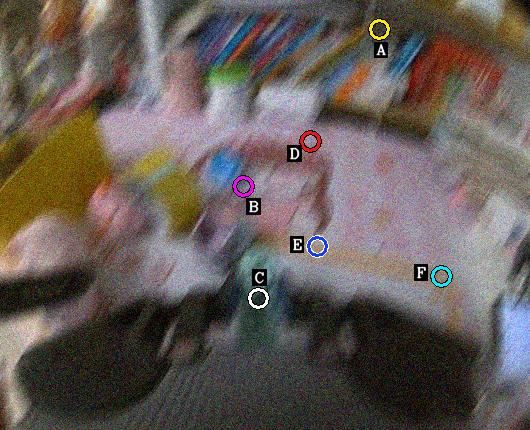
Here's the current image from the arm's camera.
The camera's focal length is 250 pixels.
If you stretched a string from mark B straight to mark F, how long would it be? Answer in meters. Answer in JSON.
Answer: {"value_m": 0.263}
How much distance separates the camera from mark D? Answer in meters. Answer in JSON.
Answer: {"value_m": 0.402}
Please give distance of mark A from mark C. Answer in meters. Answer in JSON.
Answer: {"value_m": 0.586}
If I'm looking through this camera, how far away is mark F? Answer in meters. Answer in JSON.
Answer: {"value_m": 0.206}
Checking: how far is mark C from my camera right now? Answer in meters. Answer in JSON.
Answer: {"value_m": 0.131}
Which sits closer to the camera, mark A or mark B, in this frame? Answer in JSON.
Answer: {"value": "mark B"}
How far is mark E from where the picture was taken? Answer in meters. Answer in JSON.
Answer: {"value_m": 0.244}
